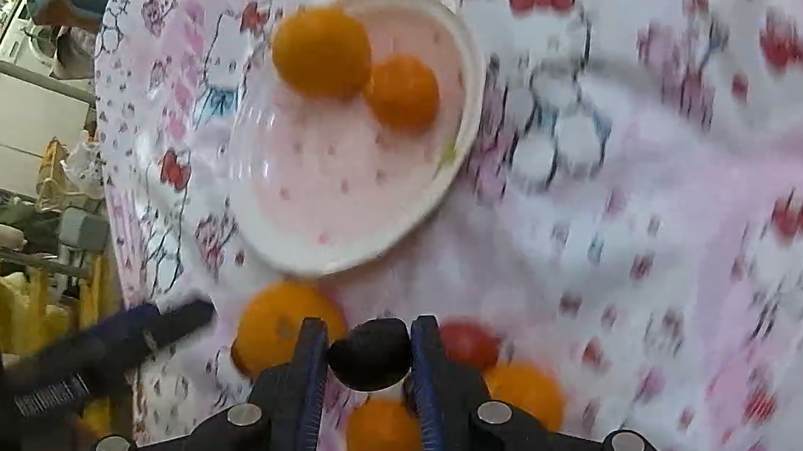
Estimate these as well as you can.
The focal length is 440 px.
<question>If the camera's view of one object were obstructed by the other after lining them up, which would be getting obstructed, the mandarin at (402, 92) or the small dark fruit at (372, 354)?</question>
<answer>the mandarin</answer>
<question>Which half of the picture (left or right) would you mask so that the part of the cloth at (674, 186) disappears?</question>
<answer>right</answer>
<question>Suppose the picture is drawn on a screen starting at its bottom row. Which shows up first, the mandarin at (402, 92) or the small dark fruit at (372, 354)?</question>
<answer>the small dark fruit</answer>
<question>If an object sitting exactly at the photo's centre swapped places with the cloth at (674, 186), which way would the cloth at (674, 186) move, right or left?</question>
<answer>left</answer>
